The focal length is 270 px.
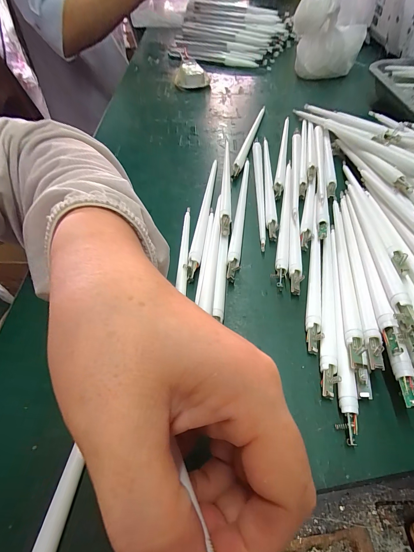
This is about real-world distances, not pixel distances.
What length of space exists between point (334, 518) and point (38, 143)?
301 millimetres

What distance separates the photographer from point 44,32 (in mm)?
763

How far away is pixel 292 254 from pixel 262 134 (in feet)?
0.86

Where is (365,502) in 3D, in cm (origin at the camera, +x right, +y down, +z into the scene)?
(8.2, 11.7, 10.8)

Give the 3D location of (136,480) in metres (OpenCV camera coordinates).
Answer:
(-0.018, 0.052, 0.061)

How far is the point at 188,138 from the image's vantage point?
424 mm

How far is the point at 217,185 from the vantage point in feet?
1.15

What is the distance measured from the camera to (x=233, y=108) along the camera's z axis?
491mm

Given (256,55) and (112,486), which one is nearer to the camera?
(112,486)

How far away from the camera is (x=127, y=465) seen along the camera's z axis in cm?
6.3

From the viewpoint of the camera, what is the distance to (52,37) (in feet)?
2.48

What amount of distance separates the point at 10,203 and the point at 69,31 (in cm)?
71.7

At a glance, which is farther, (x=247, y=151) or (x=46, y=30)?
(x=46, y=30)

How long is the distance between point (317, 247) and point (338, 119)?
9.25 inches

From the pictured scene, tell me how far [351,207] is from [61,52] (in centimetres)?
78.9

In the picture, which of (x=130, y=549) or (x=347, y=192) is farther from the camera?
(x=347, y=192)

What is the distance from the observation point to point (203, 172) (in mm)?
360

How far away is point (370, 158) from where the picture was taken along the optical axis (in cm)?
29.5

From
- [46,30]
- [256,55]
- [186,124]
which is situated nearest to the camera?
[186,124]

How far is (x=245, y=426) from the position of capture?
73 mm

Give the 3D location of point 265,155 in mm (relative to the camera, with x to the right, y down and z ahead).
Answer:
(79, -144, 367)

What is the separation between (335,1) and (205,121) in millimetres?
302

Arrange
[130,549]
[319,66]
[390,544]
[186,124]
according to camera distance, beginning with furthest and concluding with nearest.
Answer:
[319,66] > [186,124] > [390,544] > [130,549]
